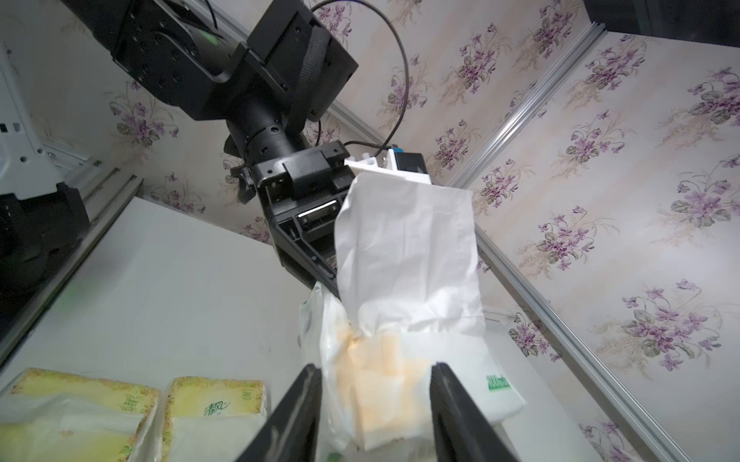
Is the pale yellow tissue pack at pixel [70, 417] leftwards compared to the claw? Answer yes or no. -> yes
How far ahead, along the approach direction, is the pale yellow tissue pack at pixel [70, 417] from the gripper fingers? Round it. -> About 0.09 meters along the axis.
